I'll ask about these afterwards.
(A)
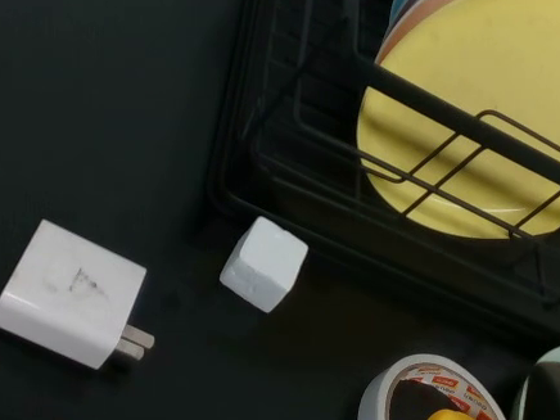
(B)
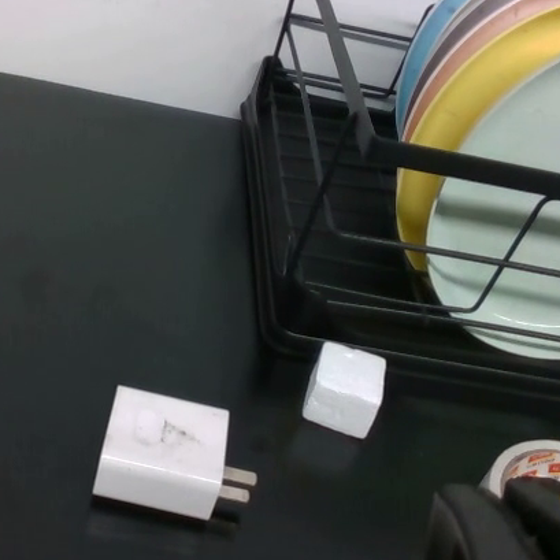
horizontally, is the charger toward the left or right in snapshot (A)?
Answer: Left.
